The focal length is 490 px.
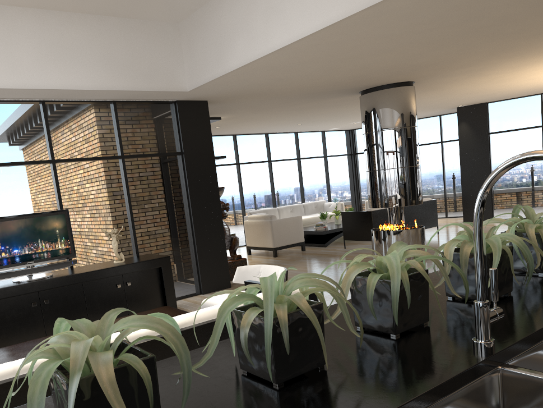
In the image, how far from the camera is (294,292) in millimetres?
3179

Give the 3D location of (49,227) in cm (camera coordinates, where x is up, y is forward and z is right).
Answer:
(-26, 552, -248)

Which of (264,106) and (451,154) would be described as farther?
(451,154)

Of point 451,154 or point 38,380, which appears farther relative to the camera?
point 451,154

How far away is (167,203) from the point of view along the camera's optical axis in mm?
6905

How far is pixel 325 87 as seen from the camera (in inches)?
286

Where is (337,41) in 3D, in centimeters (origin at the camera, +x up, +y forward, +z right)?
(154, 489, 63)

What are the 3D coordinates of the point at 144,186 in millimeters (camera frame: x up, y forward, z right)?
(229, 6724, -1708)

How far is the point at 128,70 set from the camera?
599 cm

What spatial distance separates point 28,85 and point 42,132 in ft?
2.59

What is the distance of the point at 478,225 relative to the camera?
1063mm

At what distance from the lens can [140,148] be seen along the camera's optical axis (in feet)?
22.0

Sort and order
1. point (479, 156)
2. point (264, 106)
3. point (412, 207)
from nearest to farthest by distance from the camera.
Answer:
point (264, 106) < point (412, 207) < point (479, 156)

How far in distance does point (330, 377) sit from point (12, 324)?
5.00 m

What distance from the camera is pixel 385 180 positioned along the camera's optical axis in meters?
7.76

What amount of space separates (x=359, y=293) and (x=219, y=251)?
6.07m

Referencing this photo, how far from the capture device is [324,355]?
0.93 m

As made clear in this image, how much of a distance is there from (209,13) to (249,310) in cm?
539

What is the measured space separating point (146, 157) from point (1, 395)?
4.90 m

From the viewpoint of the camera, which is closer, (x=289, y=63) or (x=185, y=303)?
(x=289, y=63)

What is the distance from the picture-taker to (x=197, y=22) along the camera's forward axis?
19.9ft

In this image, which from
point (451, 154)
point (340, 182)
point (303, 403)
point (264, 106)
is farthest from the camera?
point (340, 182)

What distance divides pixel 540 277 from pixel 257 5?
166 inches
